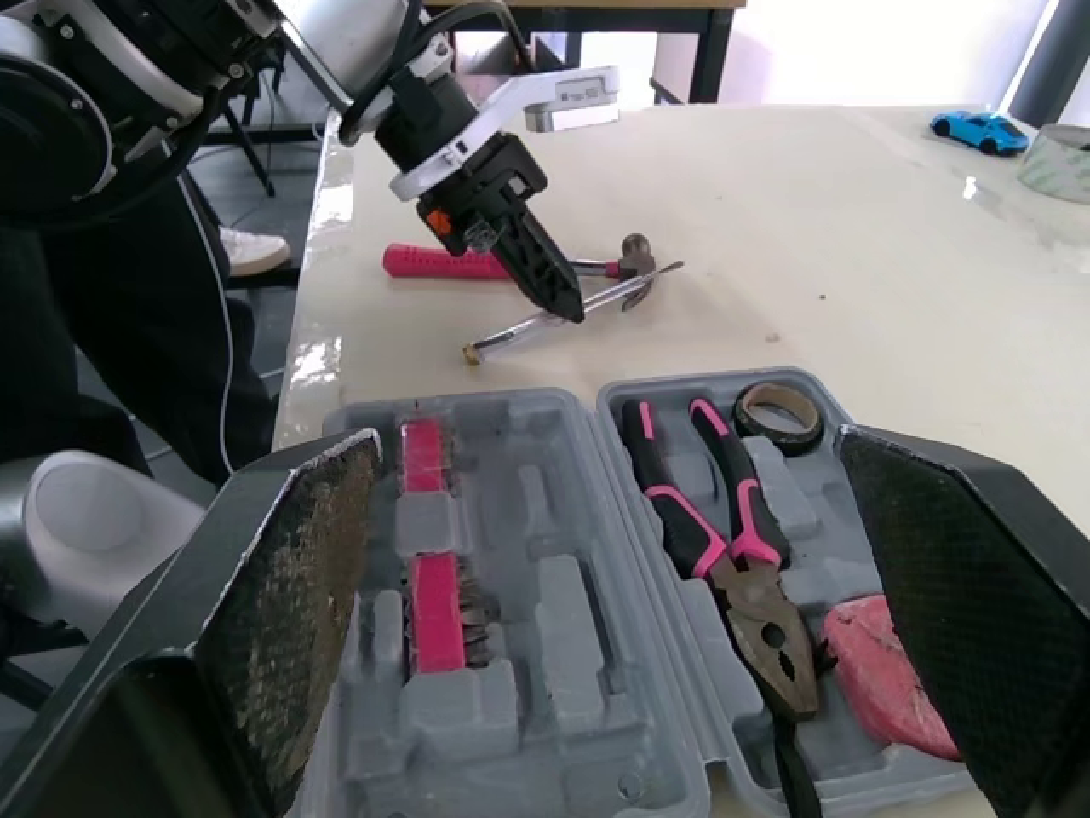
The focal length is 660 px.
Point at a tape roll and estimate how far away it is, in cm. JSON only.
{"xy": [1058, 161], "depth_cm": 57.1}
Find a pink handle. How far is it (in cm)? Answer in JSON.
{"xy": [402, 263], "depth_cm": 43.4}
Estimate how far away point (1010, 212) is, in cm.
57.2
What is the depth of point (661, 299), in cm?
43.2
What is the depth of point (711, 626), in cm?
23.3
